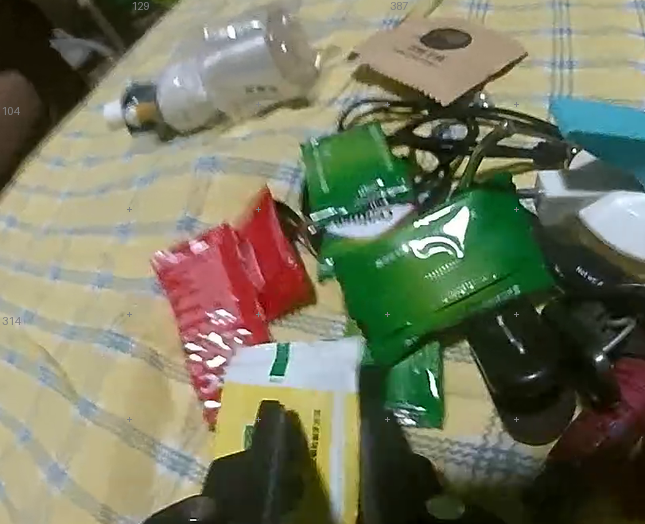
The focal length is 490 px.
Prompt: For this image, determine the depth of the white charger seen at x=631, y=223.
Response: 4.5 inches

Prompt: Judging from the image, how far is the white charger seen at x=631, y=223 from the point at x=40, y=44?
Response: 37.7 inches

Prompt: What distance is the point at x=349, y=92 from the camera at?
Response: 8.7 inches

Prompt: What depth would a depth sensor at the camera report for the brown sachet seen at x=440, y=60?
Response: 7.8 inches

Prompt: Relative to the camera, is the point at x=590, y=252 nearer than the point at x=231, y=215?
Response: yes

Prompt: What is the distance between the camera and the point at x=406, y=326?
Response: 5.0 inches

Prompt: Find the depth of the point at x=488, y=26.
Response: 8.6 inches

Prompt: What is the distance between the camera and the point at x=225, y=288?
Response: 6.7 inches

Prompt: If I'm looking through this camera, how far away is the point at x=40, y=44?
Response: 29.2 inches

